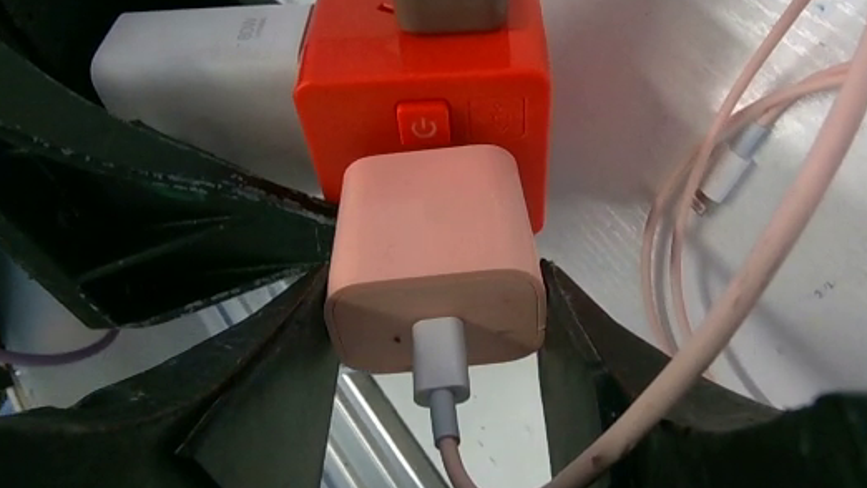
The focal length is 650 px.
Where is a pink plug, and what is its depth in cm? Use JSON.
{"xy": [437, 239], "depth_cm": 12.6}
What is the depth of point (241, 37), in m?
0.17
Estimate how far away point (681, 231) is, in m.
0.19
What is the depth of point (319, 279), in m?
0.13
